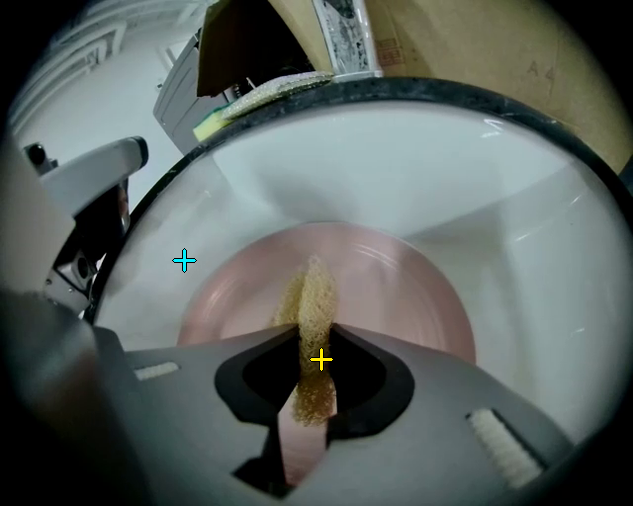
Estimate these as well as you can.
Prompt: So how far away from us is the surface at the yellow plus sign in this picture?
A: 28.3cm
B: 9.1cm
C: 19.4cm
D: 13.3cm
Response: B

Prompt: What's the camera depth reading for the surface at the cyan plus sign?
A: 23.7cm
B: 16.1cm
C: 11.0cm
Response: B

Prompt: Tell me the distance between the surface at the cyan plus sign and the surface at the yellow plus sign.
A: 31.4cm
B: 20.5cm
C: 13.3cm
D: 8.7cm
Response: B

